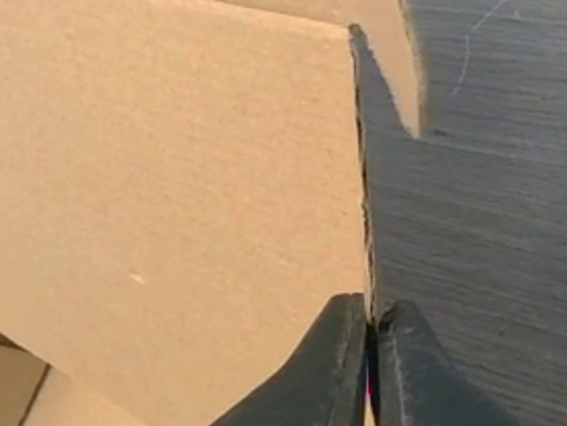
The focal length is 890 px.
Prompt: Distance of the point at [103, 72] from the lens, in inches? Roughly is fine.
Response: Roughly 8 in

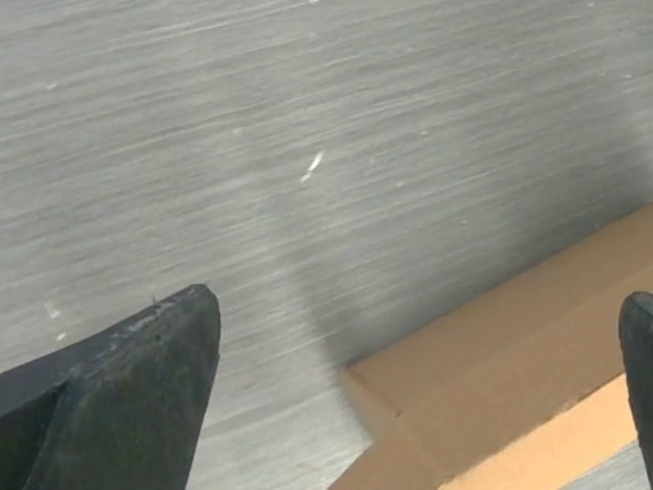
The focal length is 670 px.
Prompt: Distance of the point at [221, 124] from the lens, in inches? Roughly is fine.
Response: Roughly 18 in

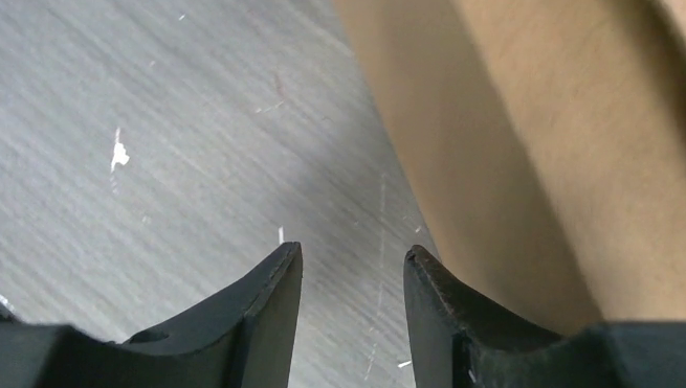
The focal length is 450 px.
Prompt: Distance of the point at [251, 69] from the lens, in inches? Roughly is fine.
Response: Roughly 10 in

